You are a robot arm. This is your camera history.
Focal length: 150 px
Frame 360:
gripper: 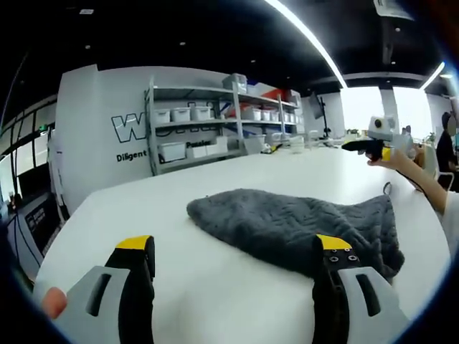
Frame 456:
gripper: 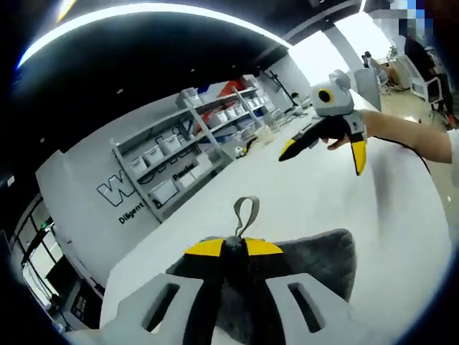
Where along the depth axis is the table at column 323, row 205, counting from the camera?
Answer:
~9.9 in
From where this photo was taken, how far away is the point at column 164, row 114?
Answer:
~113.3 in
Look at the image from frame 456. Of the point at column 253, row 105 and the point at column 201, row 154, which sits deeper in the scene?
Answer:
the point at column 253, row 105
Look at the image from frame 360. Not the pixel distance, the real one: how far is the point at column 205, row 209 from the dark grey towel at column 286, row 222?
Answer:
~6.2 in
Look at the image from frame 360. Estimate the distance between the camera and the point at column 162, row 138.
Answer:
~94.2 in
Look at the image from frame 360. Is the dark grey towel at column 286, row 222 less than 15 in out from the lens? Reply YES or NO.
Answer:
YES
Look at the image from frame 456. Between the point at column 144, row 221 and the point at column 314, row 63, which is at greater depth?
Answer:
the point at column 314, row 63
